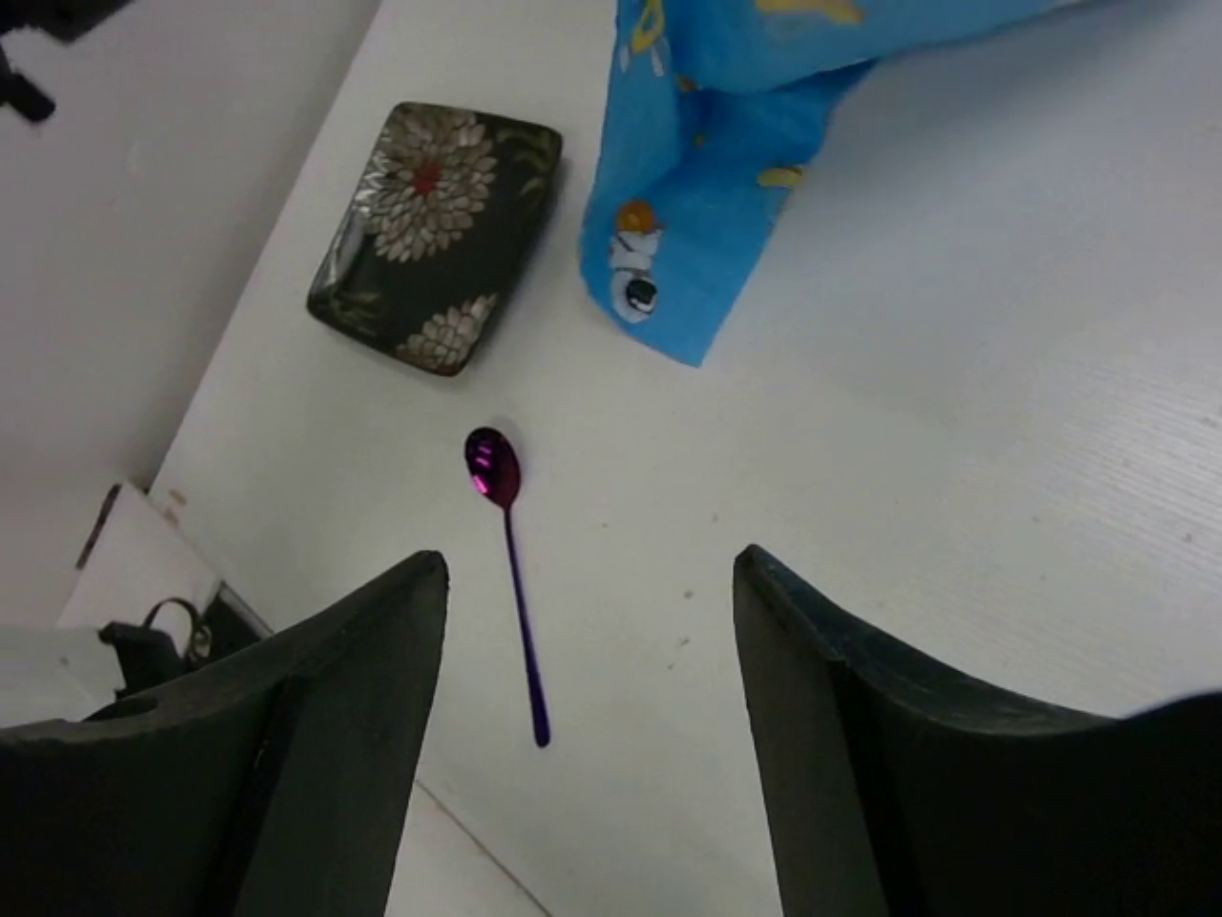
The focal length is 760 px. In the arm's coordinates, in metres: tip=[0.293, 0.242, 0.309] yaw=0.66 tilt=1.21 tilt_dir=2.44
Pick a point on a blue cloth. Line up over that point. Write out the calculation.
Blue cloth: at (728, 86)
Going straight down, the gripper lands at: (869, 632)
Gap right in the picture ≈ -0.032 m
Gap up in the picture ≈ 0.296 m
Picture right, in the arm's axes = (cos(yaw), sin(yaw)) = (cos(0.66), sin(0.66)) = (0.790, 0.613)
Picture up, in the arm's axes = (-sin(yaw), cos(yaw)) = (-0.613, 0.790)
Move = gap right * picture right + gap up * picture up = -0.032 * (0.790, 0.613) + 0.296 * (-0.613, 0.790) = (-0.207, 0.214) m
Goal = tip + move = (0.293, 0.242) + (-0.207, 0.214) = (0.086, 0.456) m
Distance to move = sqrt((-0.207)^2 + 0.214^2) = 0.298 m
Already lined up (within 0.02 m)? 0.298 >= 0.02, so no
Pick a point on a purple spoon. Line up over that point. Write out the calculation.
Purple spoon: at (493, 467)
Going straight down, the gripper lands at: (869, 632)
Gap right in the picture ≈ -0.224 m
Gap up in the picture ≈ 0.114 m
Picture right, in the arm's axes = (cos(yaw), sin(yaw)) = (cos(0.66), sin(0.66)) = (0.790, 0.613)
Picture up, in the arm's axes = (-sin(yaw), cos(yaw)) = (-0.613, 0.790)
Move = gap right * picture right + gap up * picture up = -0.224 * (0.790, 0.613) + 0.114 * (-0.613, 0.790) = (-0.247, -0.047) m
Goal = tip + move = (0.293, 0.242) + (-0.247, -0.047) = (0.046, 0.195) m
Distance to move = sqrt((-0.247)^2 + (-0.047)^2) = 0.251 m
Already lined up (within 0.02 m)? 0.251 >= 0.02, so no
